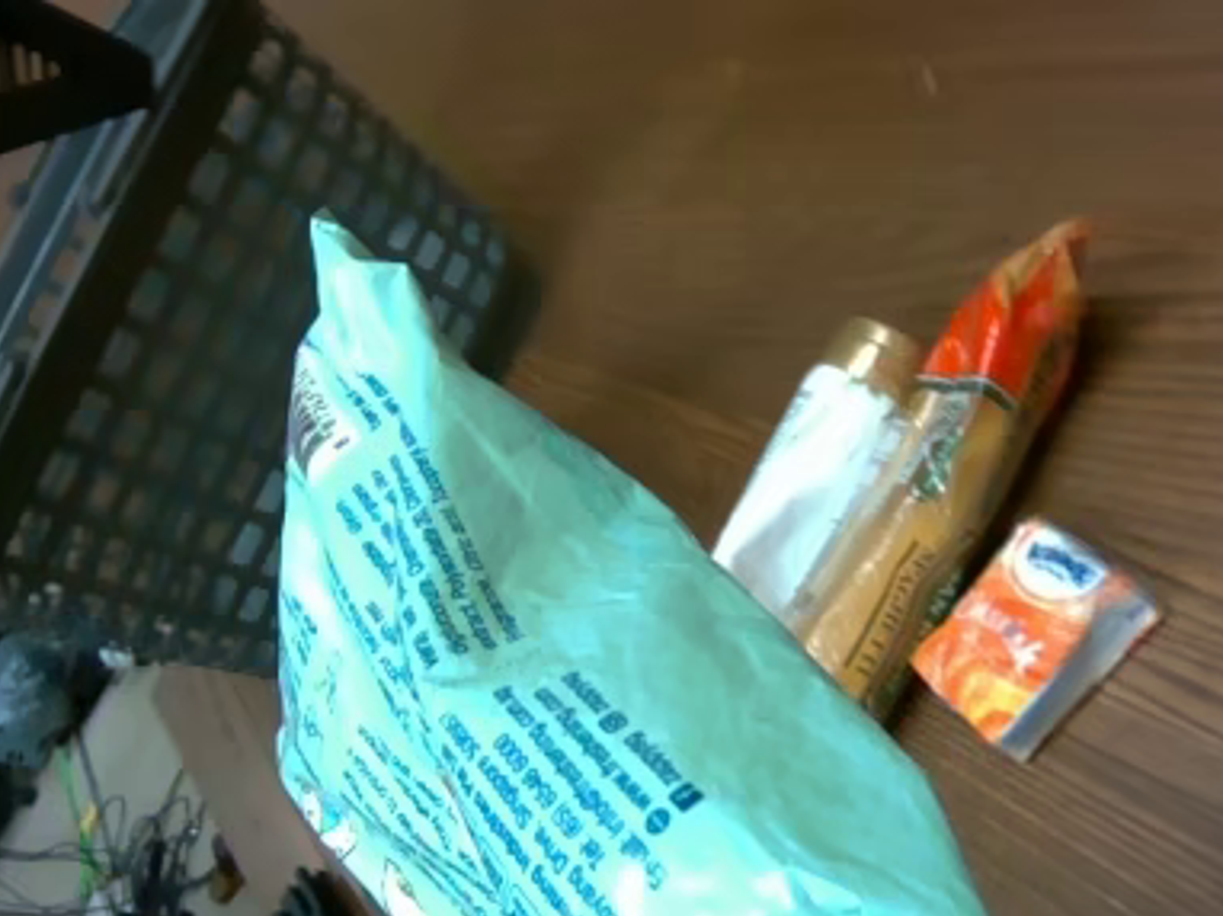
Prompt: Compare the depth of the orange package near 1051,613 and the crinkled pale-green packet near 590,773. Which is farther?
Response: The orange package.

